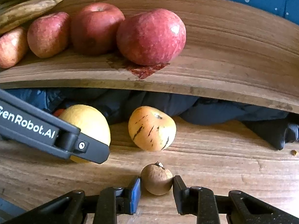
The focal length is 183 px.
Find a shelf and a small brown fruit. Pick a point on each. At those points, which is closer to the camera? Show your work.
Shelf: at (228, 83), depth ≈ 16.7 cm
Small brown fruit: at (157, 178), depth ≈ 13.5 cm
Depths: 13.5 < 16.7
Answer: small brown fruit
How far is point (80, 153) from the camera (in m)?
0.126
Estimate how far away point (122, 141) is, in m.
0.202
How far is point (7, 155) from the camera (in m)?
0.179
